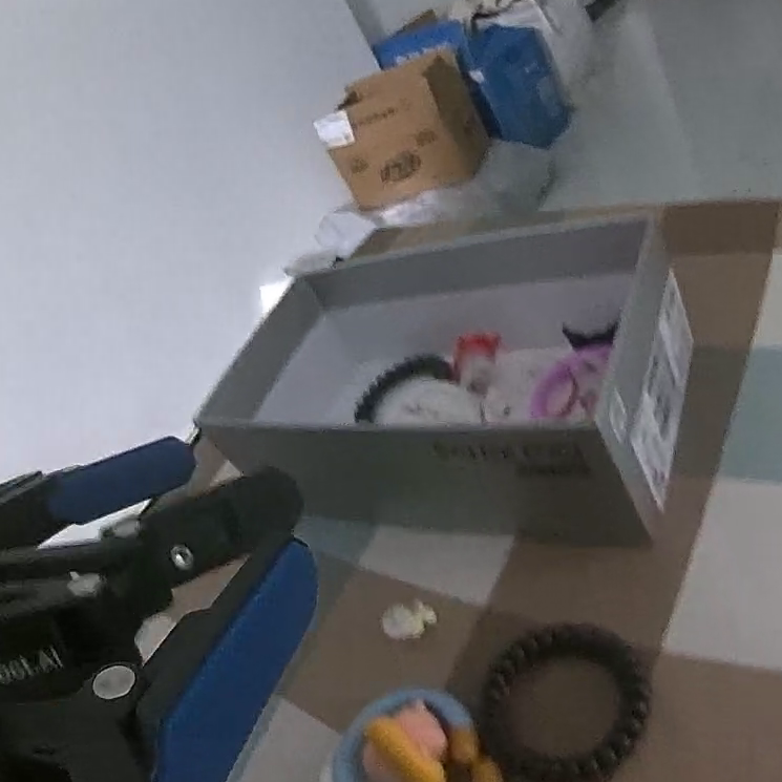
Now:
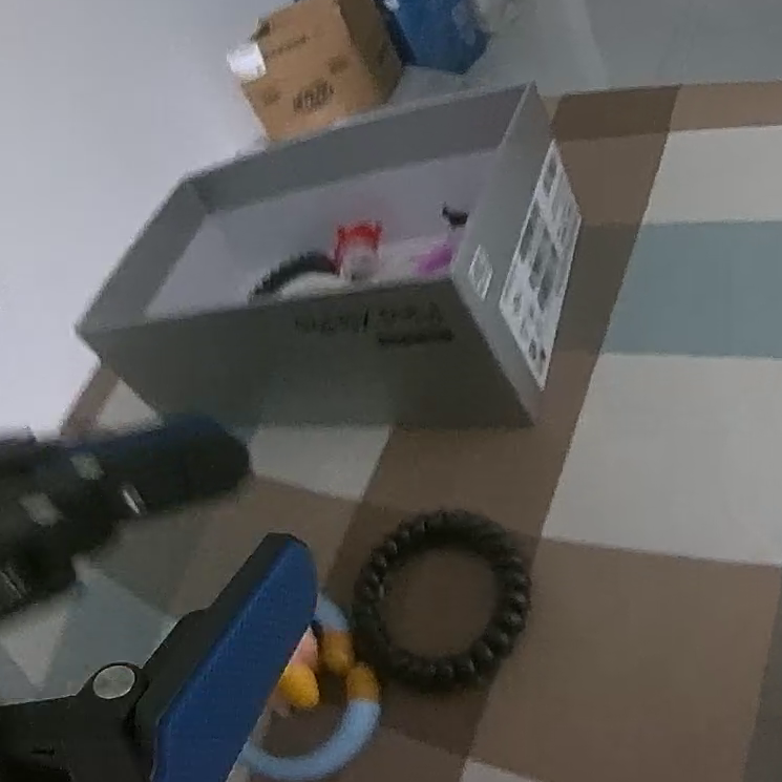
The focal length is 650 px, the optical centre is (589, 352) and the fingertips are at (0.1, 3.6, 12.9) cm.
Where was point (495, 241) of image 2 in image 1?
[628, 382]
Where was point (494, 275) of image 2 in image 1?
[628, 415]
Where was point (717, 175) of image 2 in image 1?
out of view
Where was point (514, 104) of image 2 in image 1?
[640, 240]
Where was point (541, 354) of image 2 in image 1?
[661, 478]
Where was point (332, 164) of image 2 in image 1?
[451, 275]
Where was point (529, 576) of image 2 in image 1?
[650, 686]
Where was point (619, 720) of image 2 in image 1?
out of view
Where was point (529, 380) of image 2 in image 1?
[651, 504]
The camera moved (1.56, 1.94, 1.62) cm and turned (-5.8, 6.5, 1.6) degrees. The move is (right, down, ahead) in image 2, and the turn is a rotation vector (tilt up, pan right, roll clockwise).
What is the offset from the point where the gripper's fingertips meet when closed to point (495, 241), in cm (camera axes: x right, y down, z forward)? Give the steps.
In image 1: (628, 382)
Lens distortion: small
Without the rotation = (628, 382) rotated by (5.8, -6.5, -1.6) degrees = (554, 316)
Parallax in y = 316 − 241 = 75 px
Pixels from centre = 316 − 352 = -36 px
Depth = (focal length × move down − pixels from centre × move ahead) / parallax = (650 × 1.94 − (-36) × 1.62) / 75 = (1261 − (-58.32)) / 75 = 1319.32 / 75 = 17.6 cm
Right of the camera = (x − centre x) × depth / focal length = (495 − 589) × 17.6 / 650 = -2.5 cm
Down from the camera = (y − centre y) × depth / focal length = (241 − 352) × 17.6 / 650 = -3.0 cm
From the fingertips = (right, down, depth) − fingertips = (-2.5, -3.0, 17.6) − (0.1, 3.6, 12.9) = (-2.6, -6.6, 4.7) cm
Is that point where the fingertips would close? no
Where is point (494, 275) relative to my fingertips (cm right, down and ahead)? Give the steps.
In image 1: (628, 415)
Lens distortion: small
Without the rotation = (628, 415) rotated by (5.8, -6.5, -1.6) degrees = (555, 349)
Parallax in y = 349 − 275 = 74 px
Pixels from centre = 349 − 352 = -3 px
Depth = (focal length × move down − pixels from centre × move ahead) / parallax = (650 × 1.94 − (-3) × 1.62) / 74 = (1261 − (-4.86)) / 74 = 1265.86 / 74 = 17.1 cm
Right of the camera = (x − centre x) × depth / focal length = (494 − 589) × 17.1 / 650 = -2.5 cm
Down from the camera = (y − centre y) × depth / focal length = (275 − 352) × 17.1 / 650 = -2.0 cm
From the fingertips = (right, down, depth) − fingertips = (-2.5, -2.0, 17.1) − (0.1, 3.6, 12.9) = (-2.6, -5.6, 4.2) cm
Is that point where the fingertips would close? no
